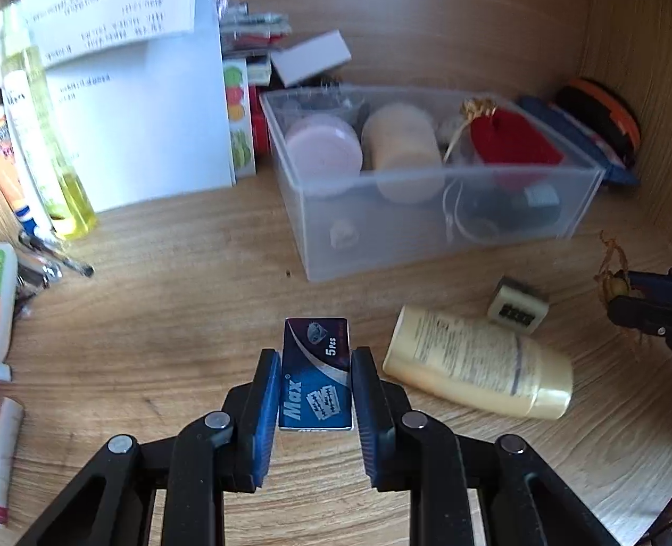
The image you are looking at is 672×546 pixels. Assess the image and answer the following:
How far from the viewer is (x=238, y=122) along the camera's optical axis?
24.6 cm

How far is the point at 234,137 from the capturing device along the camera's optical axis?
9.98 inches

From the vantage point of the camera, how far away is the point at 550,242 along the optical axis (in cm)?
24.5

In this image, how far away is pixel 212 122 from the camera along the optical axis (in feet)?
0.77

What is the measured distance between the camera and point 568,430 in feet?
0.44

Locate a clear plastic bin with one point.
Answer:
(424, 220)

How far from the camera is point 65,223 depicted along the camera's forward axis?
0.678 ft

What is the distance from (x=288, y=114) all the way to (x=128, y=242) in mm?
175

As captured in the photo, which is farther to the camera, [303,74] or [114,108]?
[303,74]

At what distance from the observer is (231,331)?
0.566 ft

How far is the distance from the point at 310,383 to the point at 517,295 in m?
0.13

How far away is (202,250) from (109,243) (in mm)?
89

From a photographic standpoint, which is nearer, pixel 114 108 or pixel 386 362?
pixel 386 362

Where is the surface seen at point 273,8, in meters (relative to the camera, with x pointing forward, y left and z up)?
(0.264, 0.063, 0.288)

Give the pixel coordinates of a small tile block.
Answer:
(516,305)

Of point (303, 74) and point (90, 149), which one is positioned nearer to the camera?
point (90, 149)

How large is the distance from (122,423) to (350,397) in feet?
0.39

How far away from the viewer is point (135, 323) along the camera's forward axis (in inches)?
6.69

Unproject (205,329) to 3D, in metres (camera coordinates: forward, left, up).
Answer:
(0.172, 0.074, -0.032)

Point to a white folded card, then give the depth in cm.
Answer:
(147,107), 20.4 cm

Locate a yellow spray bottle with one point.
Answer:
[46,145]

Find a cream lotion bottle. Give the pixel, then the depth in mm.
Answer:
(478, 370), 135 mm
